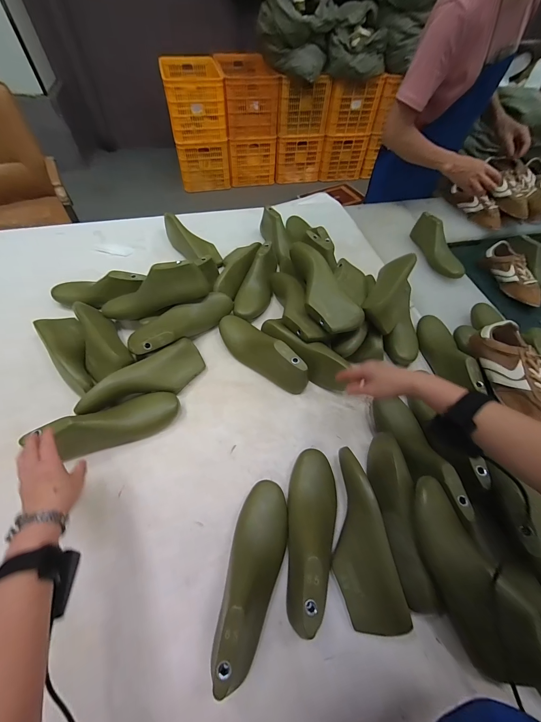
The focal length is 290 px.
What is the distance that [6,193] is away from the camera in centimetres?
153.3

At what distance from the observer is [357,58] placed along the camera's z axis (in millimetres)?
1998

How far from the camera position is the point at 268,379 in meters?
0.630

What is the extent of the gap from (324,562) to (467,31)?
4.284 ft

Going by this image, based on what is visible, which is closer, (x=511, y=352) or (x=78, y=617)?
(x=78, y=617)

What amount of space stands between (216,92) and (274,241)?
2.091 metres

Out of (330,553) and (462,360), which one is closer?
(330,553)

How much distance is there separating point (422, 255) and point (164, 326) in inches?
32.86

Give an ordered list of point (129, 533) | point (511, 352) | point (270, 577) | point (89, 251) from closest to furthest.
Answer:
point (270, 577) → point (129, 533) → point (511, 352) → point (89, 251)

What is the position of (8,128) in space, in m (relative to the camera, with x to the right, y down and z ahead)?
(-1.265, -1.126, 1.396)

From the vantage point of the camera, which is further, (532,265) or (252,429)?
(532,265)

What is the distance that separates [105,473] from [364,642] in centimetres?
49.7

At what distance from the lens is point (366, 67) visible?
78.88 inches

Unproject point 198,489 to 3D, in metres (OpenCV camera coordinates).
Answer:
(-0.132, 0.234, 0.523)

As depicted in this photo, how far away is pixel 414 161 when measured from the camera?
38.96 inches

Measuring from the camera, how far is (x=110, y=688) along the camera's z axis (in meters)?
0.378

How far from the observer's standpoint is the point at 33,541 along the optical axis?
318 mm

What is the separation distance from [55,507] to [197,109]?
9.079 feet

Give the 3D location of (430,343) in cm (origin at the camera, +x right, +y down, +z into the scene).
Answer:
(38.1, -4.2, 68.1)

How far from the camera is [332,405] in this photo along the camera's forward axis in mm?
616

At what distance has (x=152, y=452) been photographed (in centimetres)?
55.5

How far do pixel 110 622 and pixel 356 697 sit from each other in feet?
1.185

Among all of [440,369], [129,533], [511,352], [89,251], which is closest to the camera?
[129,533]
